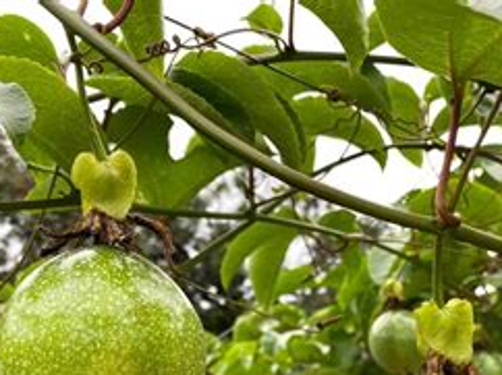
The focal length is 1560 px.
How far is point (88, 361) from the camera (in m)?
0.435
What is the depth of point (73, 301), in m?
0.440
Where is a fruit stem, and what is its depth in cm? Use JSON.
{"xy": [84, 98], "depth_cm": 46.3}
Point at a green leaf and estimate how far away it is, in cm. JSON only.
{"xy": [243, 98], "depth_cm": 53.5}
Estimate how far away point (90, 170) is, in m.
0.460
